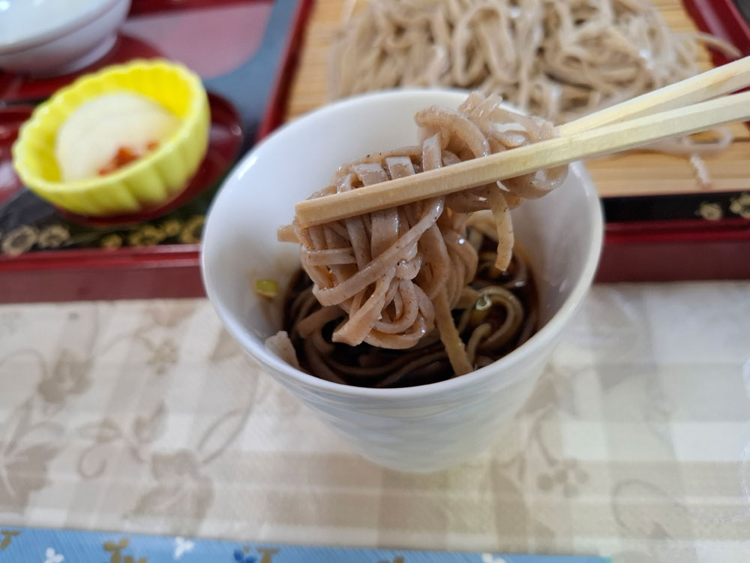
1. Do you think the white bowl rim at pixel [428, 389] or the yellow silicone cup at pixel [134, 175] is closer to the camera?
the white bowl rim
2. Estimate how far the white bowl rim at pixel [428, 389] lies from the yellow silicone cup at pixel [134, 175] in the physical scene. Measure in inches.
5.8 in
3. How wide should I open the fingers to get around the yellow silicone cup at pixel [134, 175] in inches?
2.7 in
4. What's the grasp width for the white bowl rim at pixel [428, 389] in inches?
2.7 in
